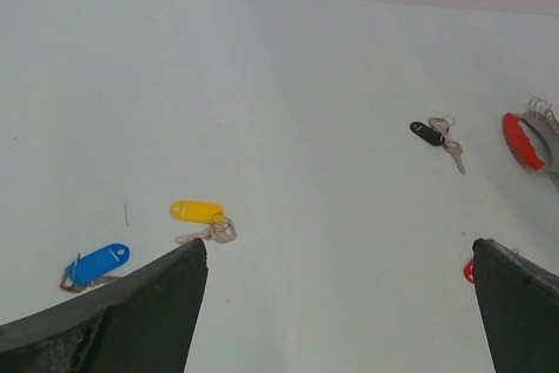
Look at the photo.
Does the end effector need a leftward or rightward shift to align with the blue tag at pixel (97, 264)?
left

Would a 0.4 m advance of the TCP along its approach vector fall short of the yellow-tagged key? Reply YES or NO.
NO

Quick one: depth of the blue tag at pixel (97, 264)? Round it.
0.37 m

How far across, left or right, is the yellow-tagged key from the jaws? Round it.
left: 0.14 m

